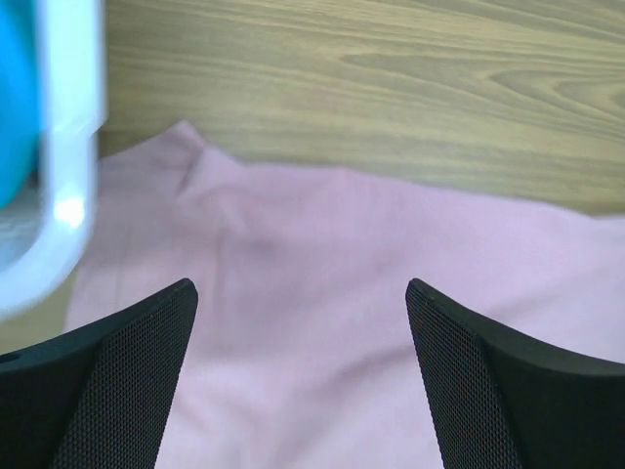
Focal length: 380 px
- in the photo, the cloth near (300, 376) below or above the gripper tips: below
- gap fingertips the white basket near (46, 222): 8.9 cm
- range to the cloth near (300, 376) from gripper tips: 12.3 cm
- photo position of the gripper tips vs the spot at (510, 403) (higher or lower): higher
